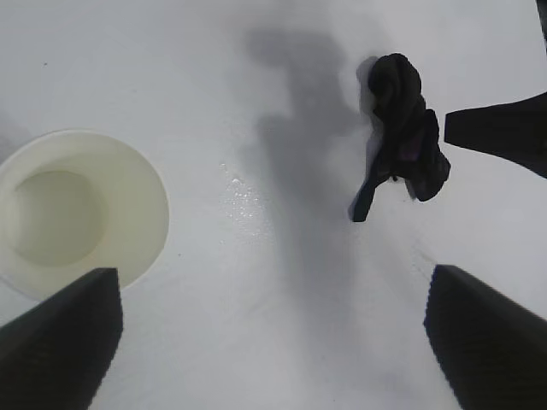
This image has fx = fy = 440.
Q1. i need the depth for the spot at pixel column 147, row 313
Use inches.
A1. Relative to the camera, the spot at pixel column 147, row 313 sits at a depth of 10.7 in.

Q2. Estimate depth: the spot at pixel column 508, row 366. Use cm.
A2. The estimated depth of the spot at pixel column 508, row 366 from the camera is 8.8 cm.

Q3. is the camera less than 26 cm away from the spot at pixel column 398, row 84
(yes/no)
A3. no

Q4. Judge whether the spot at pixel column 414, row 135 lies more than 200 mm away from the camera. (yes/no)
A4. yes

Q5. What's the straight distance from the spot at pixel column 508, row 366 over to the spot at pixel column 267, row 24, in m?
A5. The 3D distance between the spot at pixel column 508, row 366 and the spot at pixel column 267, row 24 comes to 0.300 m.

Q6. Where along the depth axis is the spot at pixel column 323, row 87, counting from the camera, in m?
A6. In camera coordinates, the spot at pixel column 323, row 87 has a depth of 0.361 m.

